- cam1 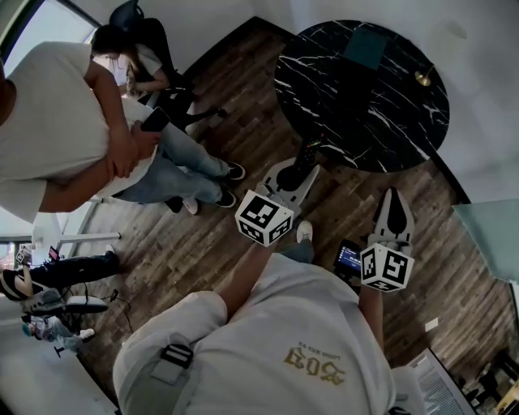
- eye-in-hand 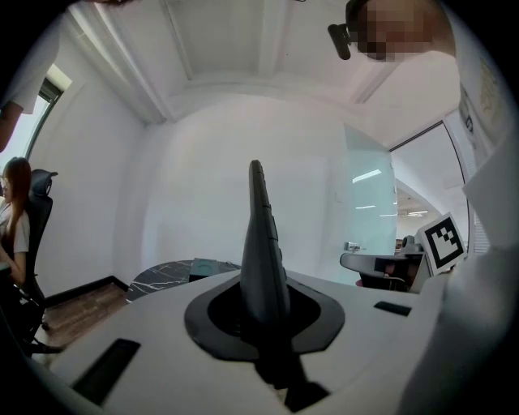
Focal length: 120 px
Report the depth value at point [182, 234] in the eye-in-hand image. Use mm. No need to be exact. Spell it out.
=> Nine hundred forty-three millimetres
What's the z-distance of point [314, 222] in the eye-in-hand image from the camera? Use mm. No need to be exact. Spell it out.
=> One thousand seventeen millimetres
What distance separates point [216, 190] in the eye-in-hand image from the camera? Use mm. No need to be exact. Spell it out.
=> One thousand two millimetres
